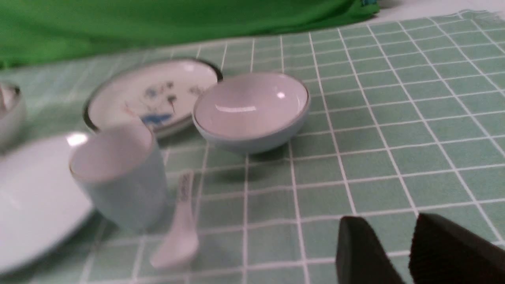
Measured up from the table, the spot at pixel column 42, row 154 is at 1.6 cm.
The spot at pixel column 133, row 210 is 3.8 cm above the table.
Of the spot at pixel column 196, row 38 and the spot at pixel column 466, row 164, the spot at pixel column 466, row 164 is lower.
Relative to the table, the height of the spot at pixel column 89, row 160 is 7.0 cm.
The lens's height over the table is 25.0 cm.
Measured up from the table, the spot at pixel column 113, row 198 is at 6.1 cm.
